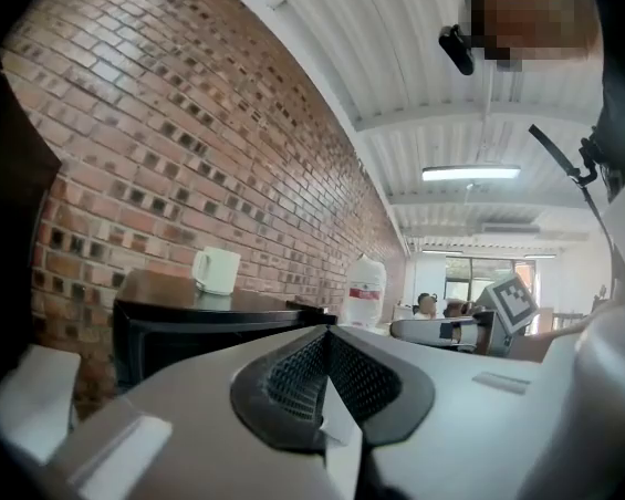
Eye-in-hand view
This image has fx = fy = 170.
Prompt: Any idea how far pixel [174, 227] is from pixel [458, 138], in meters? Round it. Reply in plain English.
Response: Roughly 2.6 metres in a straight line.

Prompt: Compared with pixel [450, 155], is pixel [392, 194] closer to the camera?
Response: No.

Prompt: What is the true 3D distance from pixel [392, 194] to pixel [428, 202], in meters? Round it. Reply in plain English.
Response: ~0.7 metres

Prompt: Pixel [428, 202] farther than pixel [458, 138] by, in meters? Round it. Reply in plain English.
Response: 1.2 metres farther.

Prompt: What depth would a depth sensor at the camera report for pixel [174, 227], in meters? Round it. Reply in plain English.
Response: About 0.5 metres from the camera.

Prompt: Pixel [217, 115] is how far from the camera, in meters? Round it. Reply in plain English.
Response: 0.5 metres.

